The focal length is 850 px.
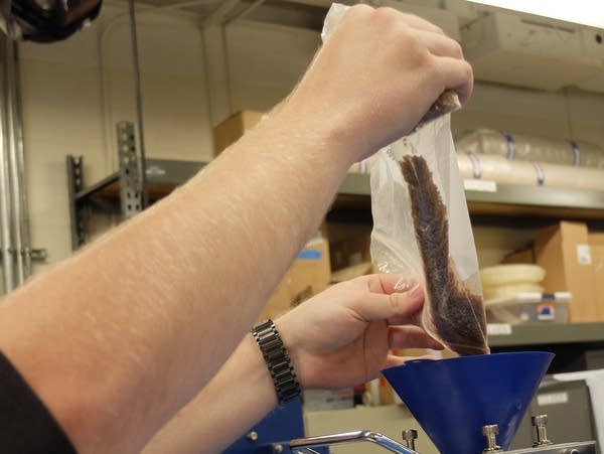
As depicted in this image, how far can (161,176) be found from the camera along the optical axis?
2.22 metres

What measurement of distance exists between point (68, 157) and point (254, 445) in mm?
1568

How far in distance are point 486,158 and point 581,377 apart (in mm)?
805

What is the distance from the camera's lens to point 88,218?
8.43 feet

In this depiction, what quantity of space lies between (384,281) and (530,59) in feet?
7.75

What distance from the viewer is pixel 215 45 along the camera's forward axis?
2.97 m

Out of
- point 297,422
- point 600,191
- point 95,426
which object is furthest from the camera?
point 600,191

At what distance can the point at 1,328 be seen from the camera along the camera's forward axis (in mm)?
451

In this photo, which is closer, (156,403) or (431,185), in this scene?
(156,403)

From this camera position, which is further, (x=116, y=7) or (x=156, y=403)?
(x=116, y=7)

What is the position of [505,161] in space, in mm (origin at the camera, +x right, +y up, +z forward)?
(700, 225, 2928)

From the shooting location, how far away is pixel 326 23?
2.92 ft

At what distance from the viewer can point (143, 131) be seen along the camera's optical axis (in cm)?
274

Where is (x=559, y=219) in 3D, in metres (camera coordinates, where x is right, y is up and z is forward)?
(1.06, 0.03, 3.52)

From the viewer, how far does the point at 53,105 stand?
103 inches

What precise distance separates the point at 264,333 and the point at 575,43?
2.39m

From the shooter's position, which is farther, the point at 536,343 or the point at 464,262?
the point at 536,343

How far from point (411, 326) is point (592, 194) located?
227 centimetres

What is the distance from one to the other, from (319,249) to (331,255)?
39 cm

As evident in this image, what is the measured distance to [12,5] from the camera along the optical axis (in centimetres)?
97

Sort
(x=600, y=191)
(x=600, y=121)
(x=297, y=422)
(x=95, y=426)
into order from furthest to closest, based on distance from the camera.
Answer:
(x=600, y=121) → (x=600, y=191) → (x=297, y=422) → (x=95, y=426)

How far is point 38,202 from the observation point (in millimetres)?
2527

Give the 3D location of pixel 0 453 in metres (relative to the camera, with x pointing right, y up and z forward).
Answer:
(-0.15, -0.11, 0.42)
